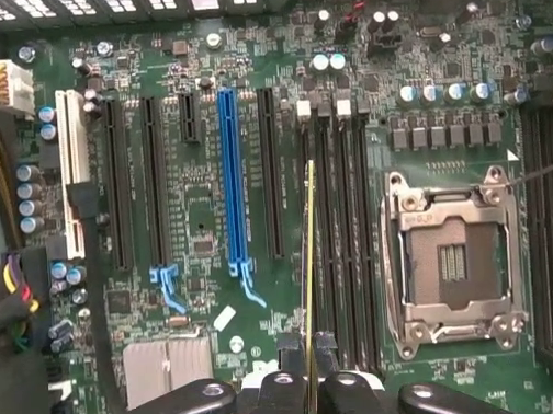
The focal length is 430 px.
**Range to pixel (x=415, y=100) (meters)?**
It's 0.24 meters away.

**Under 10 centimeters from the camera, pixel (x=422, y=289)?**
no

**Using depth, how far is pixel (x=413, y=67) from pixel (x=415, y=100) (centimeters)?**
2 centimeters

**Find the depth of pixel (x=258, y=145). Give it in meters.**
Around 0.23 meters.

